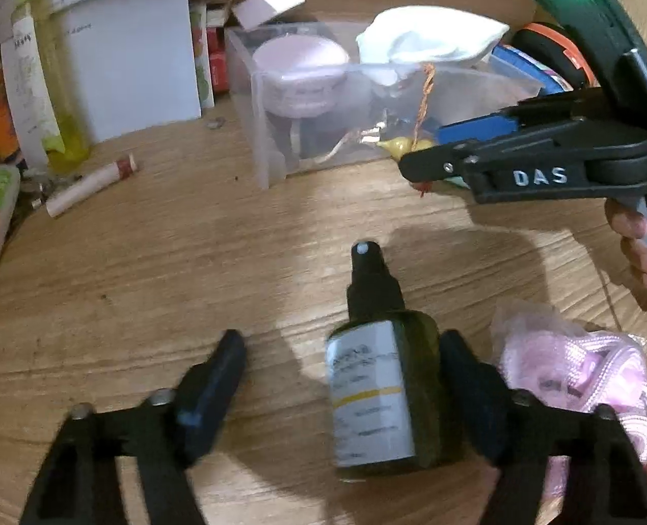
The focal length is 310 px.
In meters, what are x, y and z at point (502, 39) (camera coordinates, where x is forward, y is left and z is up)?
(0.361, -0.297, 0.377)

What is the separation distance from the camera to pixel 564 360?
3.73 inches

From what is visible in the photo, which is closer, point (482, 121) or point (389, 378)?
point (389, 378)

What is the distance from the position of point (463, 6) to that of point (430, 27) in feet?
1.013

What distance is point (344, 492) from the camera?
0.299 feet

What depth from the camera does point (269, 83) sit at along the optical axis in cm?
13.5

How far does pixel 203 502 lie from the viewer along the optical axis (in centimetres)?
8.5

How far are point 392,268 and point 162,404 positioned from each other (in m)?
0.120

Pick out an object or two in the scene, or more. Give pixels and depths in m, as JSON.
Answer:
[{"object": "lip balm", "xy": [91, 183], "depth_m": 0.178}, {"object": "dark green spray bottle", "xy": [382, 382], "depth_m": 0.085}]

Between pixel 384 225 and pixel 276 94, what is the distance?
9.3cm

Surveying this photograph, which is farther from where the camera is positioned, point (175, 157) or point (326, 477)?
point (175, 157)

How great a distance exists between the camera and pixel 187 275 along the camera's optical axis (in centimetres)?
14.8

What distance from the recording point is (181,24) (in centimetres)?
18.0

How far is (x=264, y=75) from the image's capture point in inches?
5.13

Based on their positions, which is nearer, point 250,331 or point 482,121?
point 250,331

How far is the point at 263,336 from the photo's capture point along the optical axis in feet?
0.429

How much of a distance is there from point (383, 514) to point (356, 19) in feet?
1.557

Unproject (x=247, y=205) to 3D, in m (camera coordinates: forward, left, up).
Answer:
(0.180, 0.045, 0.033)
